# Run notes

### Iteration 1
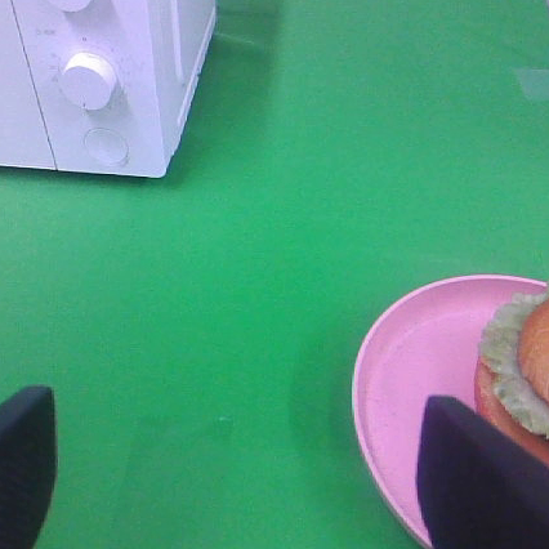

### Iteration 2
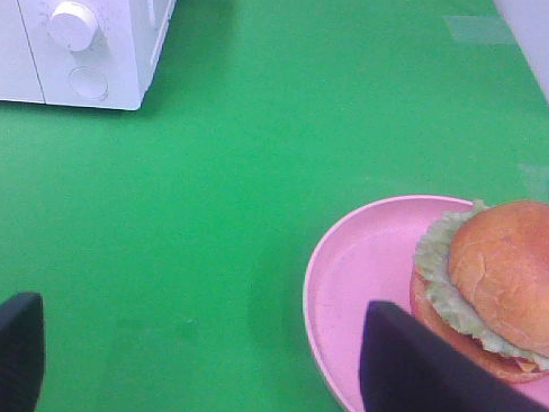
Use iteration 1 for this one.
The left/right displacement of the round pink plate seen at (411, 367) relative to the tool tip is 0.115 m to the right.
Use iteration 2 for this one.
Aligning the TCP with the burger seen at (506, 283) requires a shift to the right.
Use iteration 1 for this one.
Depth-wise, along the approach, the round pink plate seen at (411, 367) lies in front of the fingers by 0.266 m.
